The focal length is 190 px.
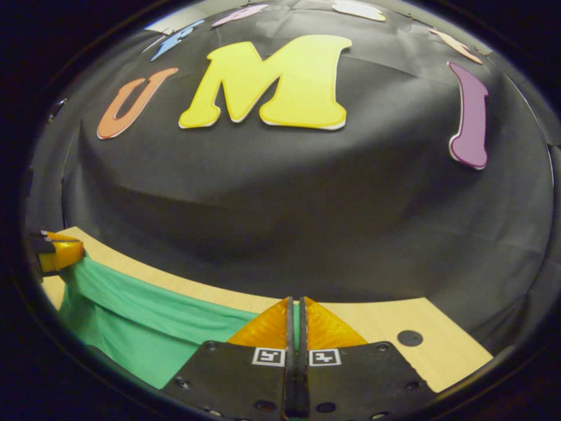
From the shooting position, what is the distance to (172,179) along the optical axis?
0.327 m

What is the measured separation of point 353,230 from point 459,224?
0.817ft

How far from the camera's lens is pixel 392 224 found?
292 mm

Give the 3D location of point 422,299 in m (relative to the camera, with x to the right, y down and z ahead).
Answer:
(0.346, 0.253, 0.314)

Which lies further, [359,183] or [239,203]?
[239,203]

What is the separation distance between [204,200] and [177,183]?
75 mm

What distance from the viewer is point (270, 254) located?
341 millimetres

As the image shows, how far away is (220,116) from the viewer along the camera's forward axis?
299 millimetres

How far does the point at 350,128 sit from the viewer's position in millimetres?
260

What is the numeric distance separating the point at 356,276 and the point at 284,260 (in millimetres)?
148

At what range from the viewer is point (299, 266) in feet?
1.113

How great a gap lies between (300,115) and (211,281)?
16.44 inches

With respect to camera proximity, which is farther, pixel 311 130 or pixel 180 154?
pixel 180 154

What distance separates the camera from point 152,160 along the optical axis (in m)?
0.326

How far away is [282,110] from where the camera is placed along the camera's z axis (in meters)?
0.276

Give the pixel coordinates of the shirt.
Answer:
(146, 328)

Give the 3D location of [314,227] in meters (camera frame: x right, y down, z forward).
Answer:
(0.057, 0.033, 0.316)
